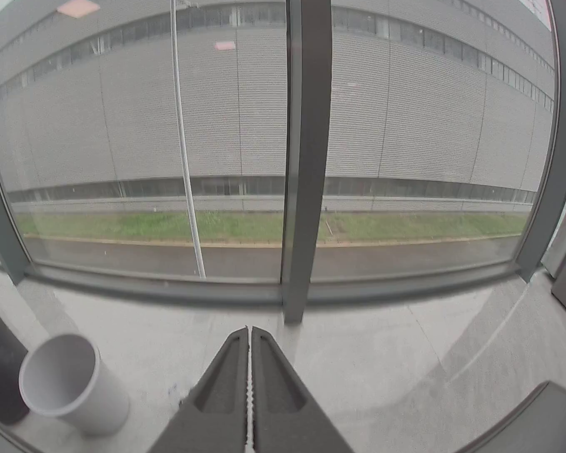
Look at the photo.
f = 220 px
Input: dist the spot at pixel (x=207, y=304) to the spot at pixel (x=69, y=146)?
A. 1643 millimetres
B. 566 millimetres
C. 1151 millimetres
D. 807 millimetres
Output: D
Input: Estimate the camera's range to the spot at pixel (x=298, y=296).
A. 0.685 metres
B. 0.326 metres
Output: A
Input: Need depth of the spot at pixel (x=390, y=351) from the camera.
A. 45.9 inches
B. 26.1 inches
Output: B
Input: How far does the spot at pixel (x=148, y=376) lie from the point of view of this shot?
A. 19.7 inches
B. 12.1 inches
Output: A
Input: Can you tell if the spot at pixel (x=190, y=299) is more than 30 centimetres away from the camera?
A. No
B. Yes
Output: B
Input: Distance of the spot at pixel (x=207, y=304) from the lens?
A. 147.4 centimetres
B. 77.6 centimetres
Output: B
